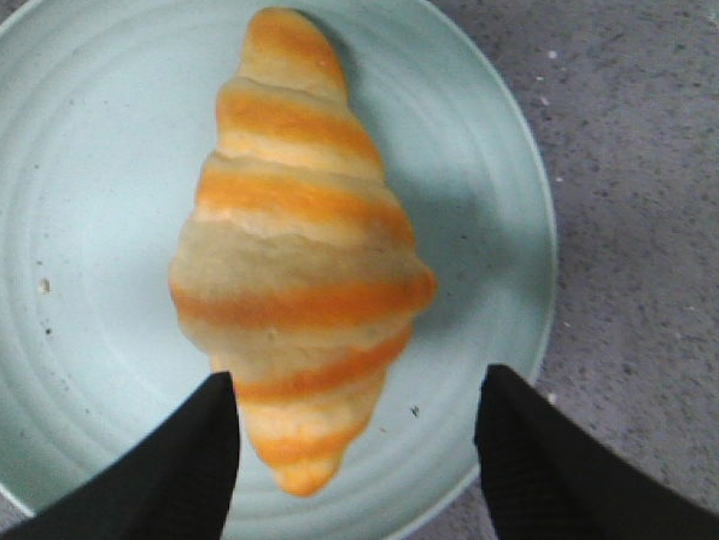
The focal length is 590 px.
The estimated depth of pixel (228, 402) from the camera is 10.4cm.
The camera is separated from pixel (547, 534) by 8.3cm.
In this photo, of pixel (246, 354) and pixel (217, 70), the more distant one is pixel (217, 70).
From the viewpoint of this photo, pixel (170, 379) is 20.8cm away.
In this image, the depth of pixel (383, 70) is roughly 21.5cm.
